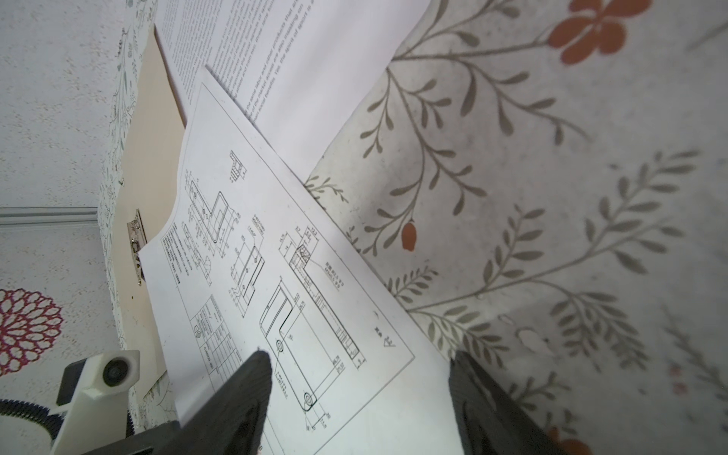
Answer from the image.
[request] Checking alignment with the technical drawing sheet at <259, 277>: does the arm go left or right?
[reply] Pretty sure it's left.
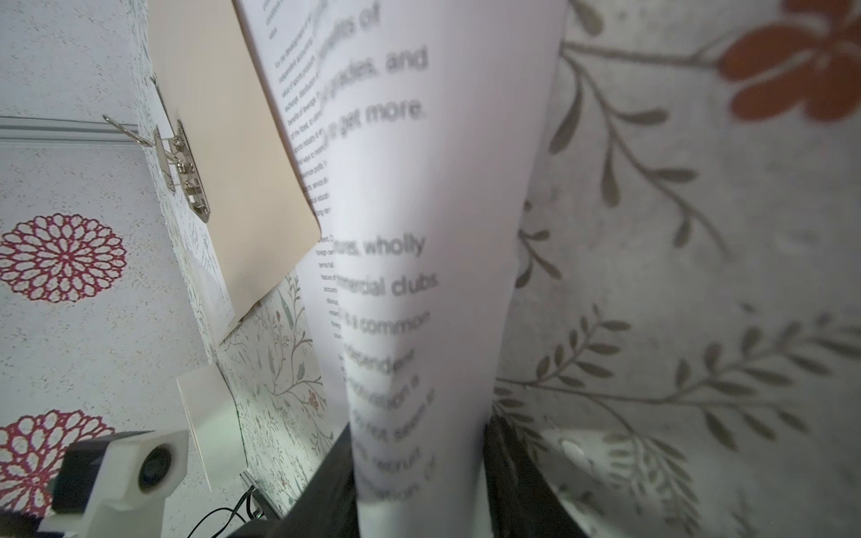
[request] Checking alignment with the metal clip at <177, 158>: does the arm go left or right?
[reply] Pretty sure it's left.
